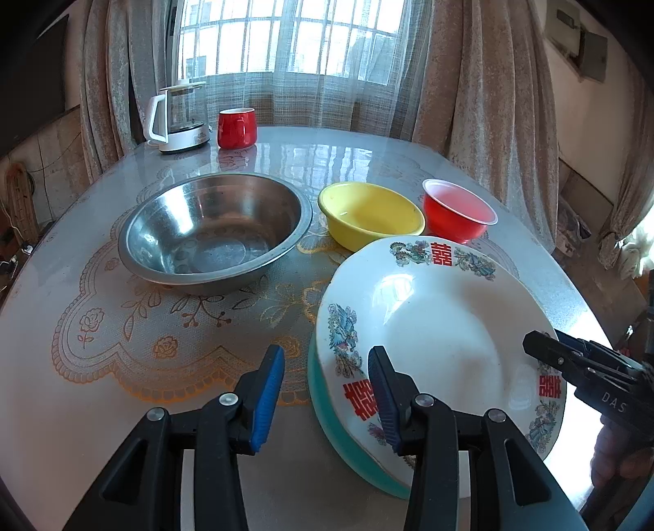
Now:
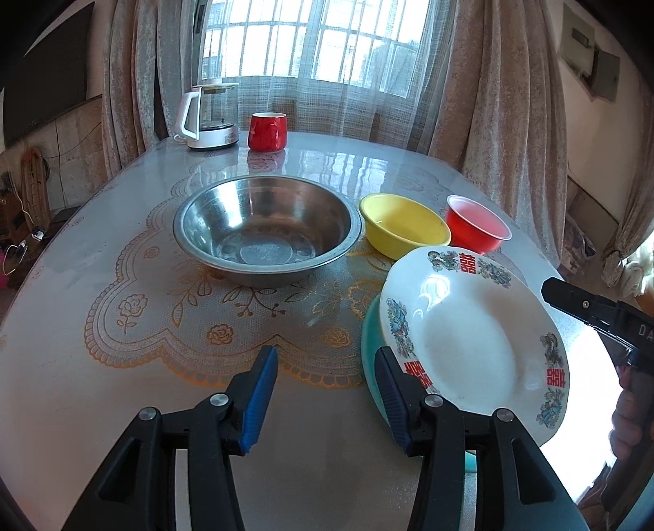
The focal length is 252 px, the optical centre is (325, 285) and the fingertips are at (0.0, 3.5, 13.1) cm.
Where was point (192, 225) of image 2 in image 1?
[138, 237]
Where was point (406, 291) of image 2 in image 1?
[358, 292]
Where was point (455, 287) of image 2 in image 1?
[426, 283]
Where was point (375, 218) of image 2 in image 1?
[337, 209]
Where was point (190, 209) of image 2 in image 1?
[137, 220]
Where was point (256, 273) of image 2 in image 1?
[198, 283]
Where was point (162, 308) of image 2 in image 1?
[116, 322]
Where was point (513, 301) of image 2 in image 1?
[498, 295]
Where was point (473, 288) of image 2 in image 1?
[449, 283]
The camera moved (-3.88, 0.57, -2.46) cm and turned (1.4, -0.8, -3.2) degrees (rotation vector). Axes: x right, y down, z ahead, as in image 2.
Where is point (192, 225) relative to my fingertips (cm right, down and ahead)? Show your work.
Match in image 1: (138, 237)
Lens distortion: too large to triangulate
Estimated depth ≈ 21.0 cm
Right of the camera ≈ -12.6 cm
Down from the camera ≈ -5.7 cm
Offset = (right, down, depth) − fingertips = (-12.6, -5.7, 21.0) − (0.0, 3.5, 13.1) = (-12.6, -9.2, 7.9) cm
Between the fingers? no
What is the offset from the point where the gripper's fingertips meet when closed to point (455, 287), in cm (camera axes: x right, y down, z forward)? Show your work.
Match in image 1: (426, 283)
Lens distortion: too large to triangulate
Estimated depth ≈ 21.8 cm
Right of the camera ≈ 12.4 cm
Down from the camera ≈ 0.2 cm
Offset = (right, down, depth) − fingertips = (12.4, 0.2, 21.8) − (0.0, 3.5, 13.1) = (12.4, -3.3, 8.7) cm
Between the fingers? no
